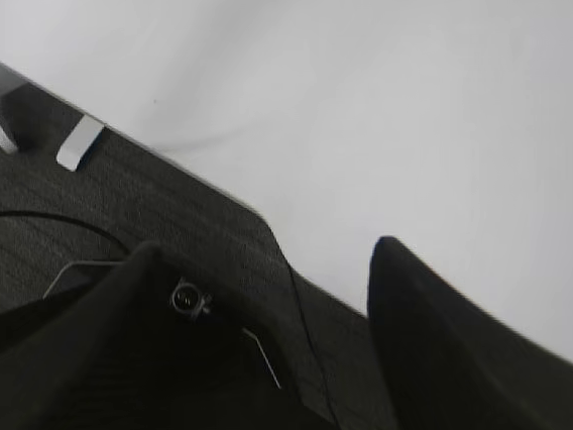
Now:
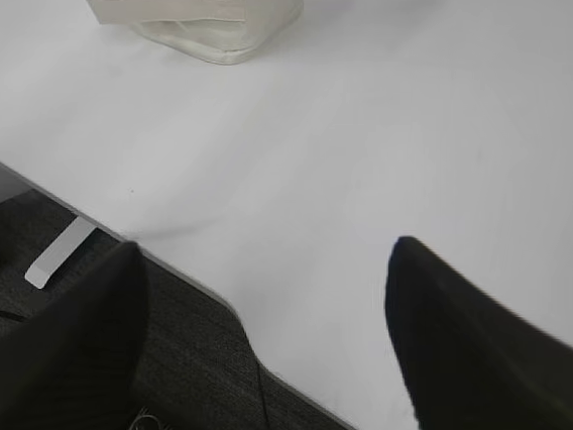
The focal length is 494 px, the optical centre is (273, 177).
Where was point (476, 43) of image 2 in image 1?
out of view
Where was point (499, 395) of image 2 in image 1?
on the gripper
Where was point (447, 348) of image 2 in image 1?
on the gripper
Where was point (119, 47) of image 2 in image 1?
out of view
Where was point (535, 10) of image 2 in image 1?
out of view
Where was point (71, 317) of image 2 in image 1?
on the gripper
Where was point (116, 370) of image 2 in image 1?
on the gripper
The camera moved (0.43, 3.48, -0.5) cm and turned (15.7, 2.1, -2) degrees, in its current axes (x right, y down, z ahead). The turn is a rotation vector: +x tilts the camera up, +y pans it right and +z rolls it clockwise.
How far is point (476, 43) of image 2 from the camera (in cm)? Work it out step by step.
Match in image 1: out of view, so can't triangulate
Depth: about 48.4 cm
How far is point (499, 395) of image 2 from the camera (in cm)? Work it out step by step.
Match in image 1: it moves with the camera, so can't triangulate
Depth: about 6.8 cm
